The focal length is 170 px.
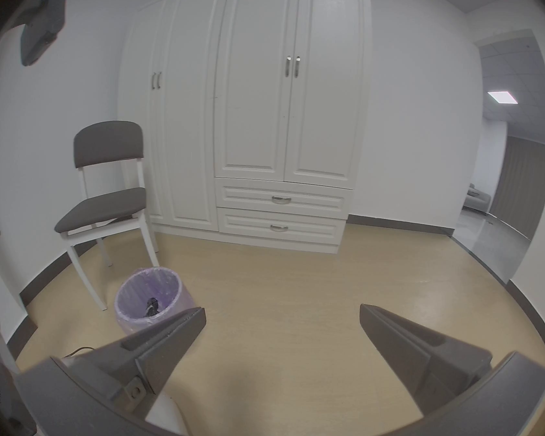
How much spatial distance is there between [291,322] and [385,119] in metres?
1.600

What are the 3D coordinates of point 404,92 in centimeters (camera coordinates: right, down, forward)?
(108.8, -107.1, 97.3)

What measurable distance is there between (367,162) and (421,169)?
0.592 m

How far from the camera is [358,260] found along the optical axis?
1014mm

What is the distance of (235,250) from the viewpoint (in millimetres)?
1066

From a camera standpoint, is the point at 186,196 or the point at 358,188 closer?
the point at 186,196

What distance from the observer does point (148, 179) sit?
1002mm

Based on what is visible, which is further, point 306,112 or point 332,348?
point 306,112

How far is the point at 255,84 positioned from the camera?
2.365ft

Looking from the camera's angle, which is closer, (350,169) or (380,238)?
(350,169)

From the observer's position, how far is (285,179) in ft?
2.982

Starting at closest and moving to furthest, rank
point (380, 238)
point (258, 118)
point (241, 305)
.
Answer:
point (241, 305) < point (258, 118) < point (380, 238)

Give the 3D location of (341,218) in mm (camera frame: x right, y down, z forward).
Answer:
(408, 1, 949)

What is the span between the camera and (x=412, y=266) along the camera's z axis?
0.943m

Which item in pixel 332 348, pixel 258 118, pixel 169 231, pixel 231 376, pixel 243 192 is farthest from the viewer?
pixel 169 231

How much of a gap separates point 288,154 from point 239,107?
0.359 metres

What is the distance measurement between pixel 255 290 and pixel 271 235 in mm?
387

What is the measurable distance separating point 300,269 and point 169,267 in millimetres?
759

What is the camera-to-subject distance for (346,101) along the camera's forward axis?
2.296ft

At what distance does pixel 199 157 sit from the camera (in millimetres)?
909

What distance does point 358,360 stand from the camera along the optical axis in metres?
0.445

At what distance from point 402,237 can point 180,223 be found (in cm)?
190.5

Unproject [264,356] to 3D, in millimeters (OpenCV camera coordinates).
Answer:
(-33, 481, 478)
